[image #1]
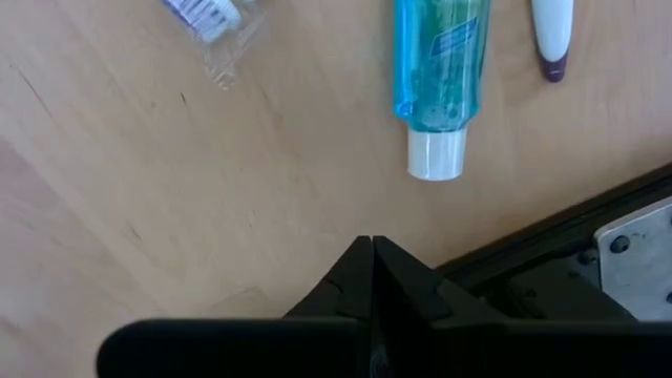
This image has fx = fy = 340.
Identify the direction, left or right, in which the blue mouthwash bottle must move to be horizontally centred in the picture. Left
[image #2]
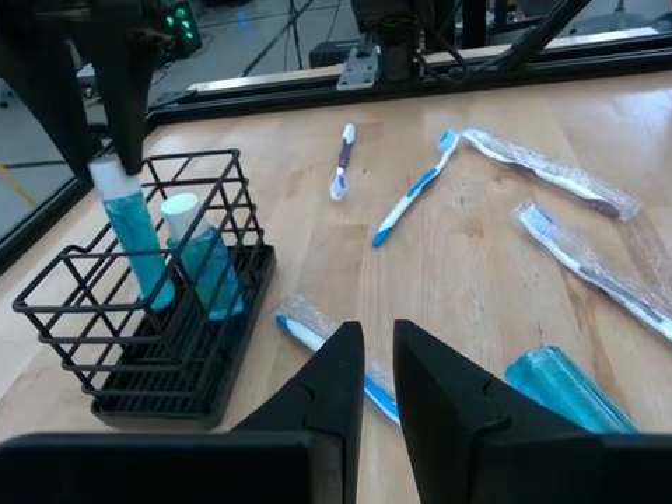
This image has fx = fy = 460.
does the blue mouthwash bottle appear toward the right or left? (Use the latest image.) Left
